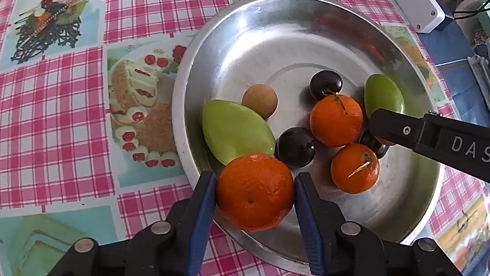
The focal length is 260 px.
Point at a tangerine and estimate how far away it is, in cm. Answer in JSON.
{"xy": [255, 191], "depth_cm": 10.8}
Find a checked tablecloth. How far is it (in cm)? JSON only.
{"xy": [55, 116], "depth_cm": 16.3}
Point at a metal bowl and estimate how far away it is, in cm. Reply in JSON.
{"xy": [247, 30], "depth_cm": 21.6}
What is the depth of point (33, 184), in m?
0.138
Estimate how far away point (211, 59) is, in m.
0.192
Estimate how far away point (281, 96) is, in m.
0.215
